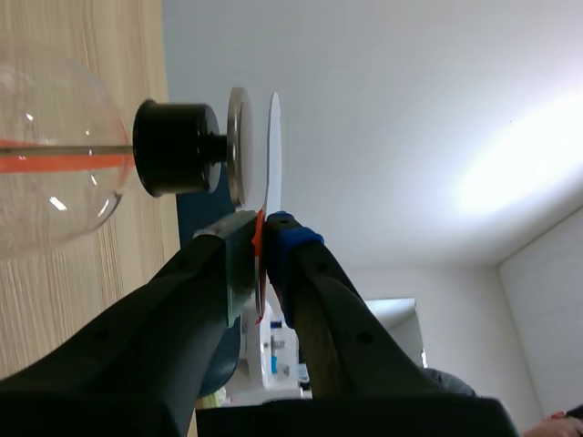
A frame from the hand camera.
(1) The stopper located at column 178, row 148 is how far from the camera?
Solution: Roughly 0.13 meters.
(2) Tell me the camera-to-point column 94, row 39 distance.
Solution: It's roughly 0.32 meters from the lens.
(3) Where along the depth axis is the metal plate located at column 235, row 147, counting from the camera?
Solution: Estimated at 0.13 meters.
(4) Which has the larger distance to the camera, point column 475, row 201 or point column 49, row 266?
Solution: Point column 475, row 201, I'd say.
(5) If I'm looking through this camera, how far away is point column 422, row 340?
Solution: It's 2.74 meters away.
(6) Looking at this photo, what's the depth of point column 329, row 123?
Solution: 1.49 meters, roughly.
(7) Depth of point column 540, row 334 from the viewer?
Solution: 2.46 meters.
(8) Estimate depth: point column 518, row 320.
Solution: I'd estimate 2.69 meters.
